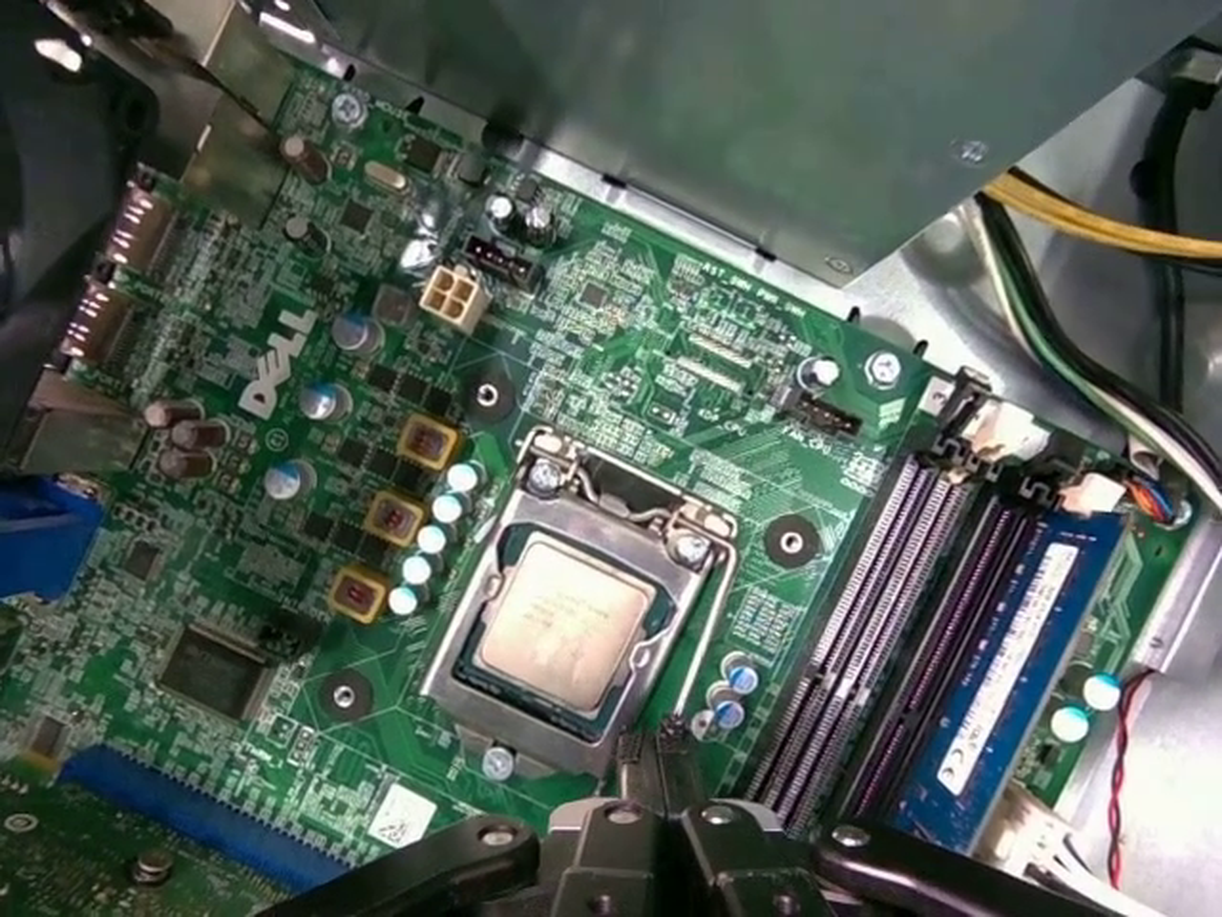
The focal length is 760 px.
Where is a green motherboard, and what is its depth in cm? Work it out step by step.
Location: (634, 344)
Edges: (290, 834), (591, 201)
Span in pixels = √((591 - 290)² + (834 - 201)²) = 701 px
Real span ≈ 15.9 cm
Depth = focal length · real span / span in pixels = 760 · 15.9 / 701 = 17.2 cm
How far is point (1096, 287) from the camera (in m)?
0.178
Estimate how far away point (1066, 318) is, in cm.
17.8
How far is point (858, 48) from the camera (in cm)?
9.3
